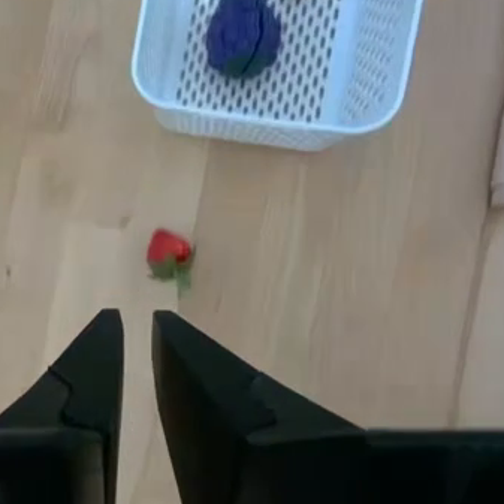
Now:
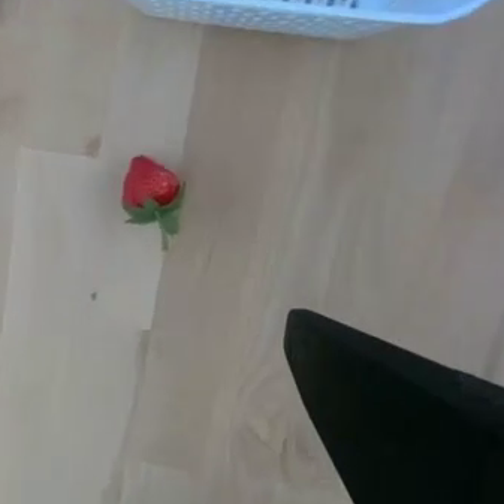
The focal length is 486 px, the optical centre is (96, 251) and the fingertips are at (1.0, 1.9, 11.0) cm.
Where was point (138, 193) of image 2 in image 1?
[159, 254]
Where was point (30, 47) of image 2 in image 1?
[83, 149]
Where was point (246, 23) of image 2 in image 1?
[238, 135]
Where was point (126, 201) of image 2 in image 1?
[149, 261]
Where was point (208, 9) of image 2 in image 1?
[212, 123]
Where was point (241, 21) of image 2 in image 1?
[235, 134]
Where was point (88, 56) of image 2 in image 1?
[125, 157]
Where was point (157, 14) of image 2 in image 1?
[176, 129]
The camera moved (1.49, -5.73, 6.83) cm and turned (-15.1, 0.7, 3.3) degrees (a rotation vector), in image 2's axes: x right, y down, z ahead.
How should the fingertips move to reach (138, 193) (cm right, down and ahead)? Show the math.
In image 1: (159, 254)
Lens distortion: small
With the camera's turn undone = (159, 254) rotated by (15.1, -0.7, -3.3) degrees = (151, 120)
Disparity in y = 120 - 193 = -73 px
Pixels from centre = 120 - 251 = -131 px
Depth = (focal length * move down - pixels from centre * move ahead) / disparity = (486 * (-5.73) - (-131) * 6.83) / (-73) = (-2784.78 - (-894.73)) / (-73) = -1890.05 / (-73) = 25.9 cm
Right of the camera = (x - centre x) * depth / focal length = (138 - 96) * 25.9 / 486 = 2.2 cm
Down from the camera = (y - centre y) * depth / focal length = (193 - 251) * 25.9 / 486 = -3.1 cm
Offset = (right, down, depth) - fingertips = (2.2, -3.1, 25.9) - (1.0, 1.9, 11.0) = (1.2, -5.0, 14.9) cm
Is that point where the fingertips would close? no
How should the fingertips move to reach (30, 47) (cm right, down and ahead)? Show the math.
In image 1: (83, 149)
Lens distortion: small
With the camera's turn undone = (83, 149) rotated by (15.1, -0.7, -3.3) degrees = (65, 5)
Disparity in y = 5 - 47 = -42 px
Pixels from centre = 5 - 251 = -246 px
Depth = (focal length * move down - pixels from centre * move ahead) / disparity = (486 * (-5.73) - (-246) * 6.83) / (-42) = (-2784.78 - (-1680.18)) / (-42) = -1104.6 / (-42) = 26.3 cm
Right of the camera = (x - centre x) * depth / focal length = (30 - 96) * 26.3 / 486 = -3.6 cm
Down from the camera = (y - centre y) * depth / focal length = (47 - 251) * 26.3 / 486 = -11.0 cm
Offset = (right, down, depth) - fingertips = (-3.6, -11.0, 26.3) - (1.0, 1.9, 11.0) = (-4.6, -12.9, 15.3) cm
Is that point where the fingertips would close? no
